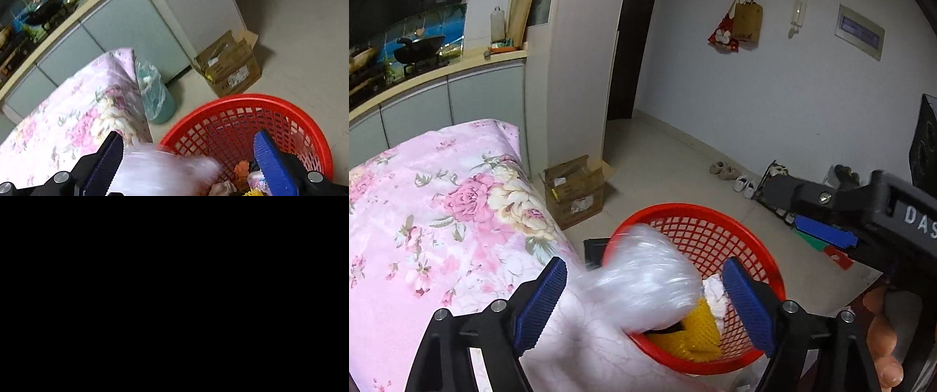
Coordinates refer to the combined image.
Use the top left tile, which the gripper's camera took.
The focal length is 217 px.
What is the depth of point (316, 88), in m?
0.921
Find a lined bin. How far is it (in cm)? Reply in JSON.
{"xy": [156, 95], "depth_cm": 113.6}
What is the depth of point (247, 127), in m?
0.279
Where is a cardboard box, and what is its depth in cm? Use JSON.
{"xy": [232, 66], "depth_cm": 102.9}
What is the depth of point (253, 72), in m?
1.097
